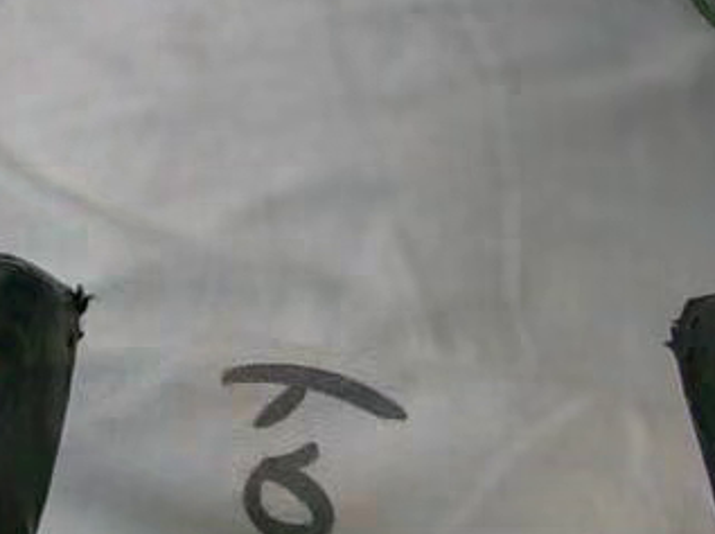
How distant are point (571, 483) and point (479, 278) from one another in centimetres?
4.9

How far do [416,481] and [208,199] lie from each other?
0.080 meters

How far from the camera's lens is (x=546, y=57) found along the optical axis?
0.261m

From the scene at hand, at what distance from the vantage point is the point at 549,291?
19.3cm

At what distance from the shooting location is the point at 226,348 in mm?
173

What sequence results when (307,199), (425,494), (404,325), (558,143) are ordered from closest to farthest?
(425,494) → (404,325) → (307,199) → (558,143)

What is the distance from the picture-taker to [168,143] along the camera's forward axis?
0.218 metres

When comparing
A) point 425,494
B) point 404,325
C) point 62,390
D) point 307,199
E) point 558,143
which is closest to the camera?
point 62,390

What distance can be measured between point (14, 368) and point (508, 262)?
13.3cm

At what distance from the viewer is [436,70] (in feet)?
0.795

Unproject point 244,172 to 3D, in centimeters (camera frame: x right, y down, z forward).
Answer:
(-2.6, -2.1, 20.8)

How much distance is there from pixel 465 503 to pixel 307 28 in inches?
5.73

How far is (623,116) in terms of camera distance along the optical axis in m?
0.252

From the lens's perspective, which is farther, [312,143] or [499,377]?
[312,143]

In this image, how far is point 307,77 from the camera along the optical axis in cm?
23.5

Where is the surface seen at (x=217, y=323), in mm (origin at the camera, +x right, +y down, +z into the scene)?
(-27, 11, 177)

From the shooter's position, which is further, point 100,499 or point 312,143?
point 312,143

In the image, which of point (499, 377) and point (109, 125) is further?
point (109, 125)

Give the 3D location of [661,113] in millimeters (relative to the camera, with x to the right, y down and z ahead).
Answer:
(84, -42, 261)

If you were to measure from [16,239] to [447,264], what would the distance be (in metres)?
0.095

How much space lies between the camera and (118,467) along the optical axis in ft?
0.550

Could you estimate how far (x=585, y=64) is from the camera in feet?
0.869

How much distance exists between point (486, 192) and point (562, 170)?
2.5 centimetres
